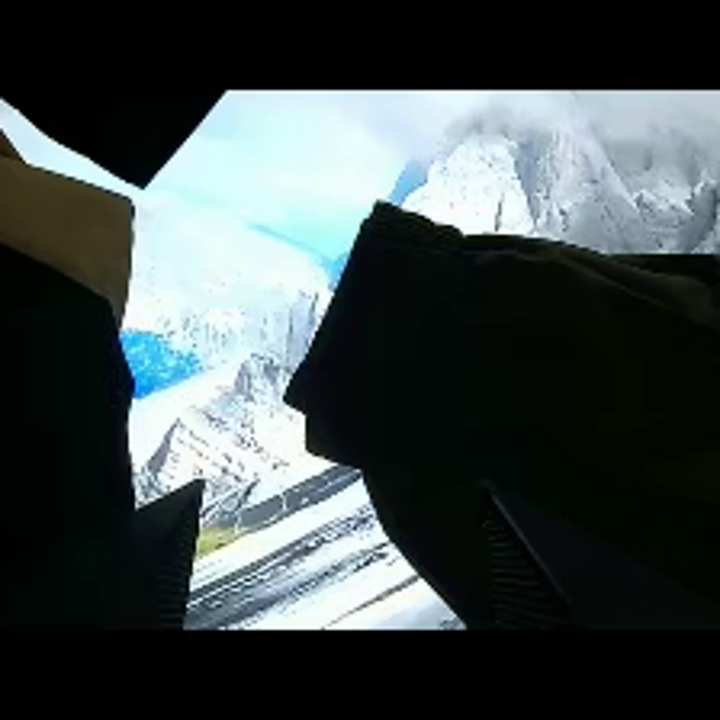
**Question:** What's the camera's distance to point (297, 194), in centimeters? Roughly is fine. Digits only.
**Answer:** 51

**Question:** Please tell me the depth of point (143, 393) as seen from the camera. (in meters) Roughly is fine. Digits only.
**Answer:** 0.49

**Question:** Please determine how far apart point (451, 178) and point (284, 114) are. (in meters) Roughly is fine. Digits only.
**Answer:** 0.12

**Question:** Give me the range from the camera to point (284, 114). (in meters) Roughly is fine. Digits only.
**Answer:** 0.52

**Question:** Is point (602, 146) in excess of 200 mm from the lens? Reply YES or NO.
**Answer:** YES

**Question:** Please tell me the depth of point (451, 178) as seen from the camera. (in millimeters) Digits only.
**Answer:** 515

